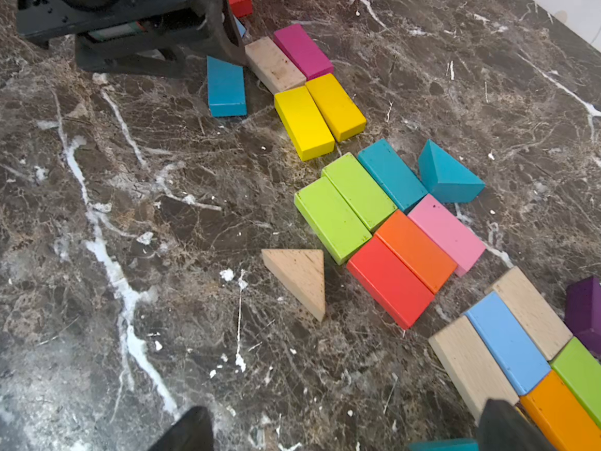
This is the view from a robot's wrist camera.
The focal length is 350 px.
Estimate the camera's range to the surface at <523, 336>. around 22.5 centimeters
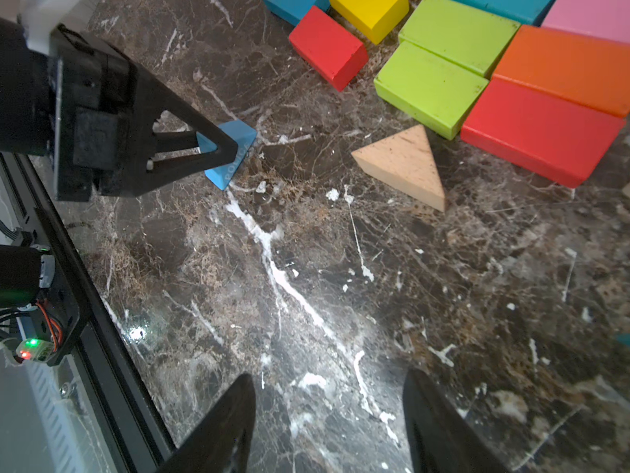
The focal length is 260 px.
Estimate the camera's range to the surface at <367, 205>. around 17.2 centimeters
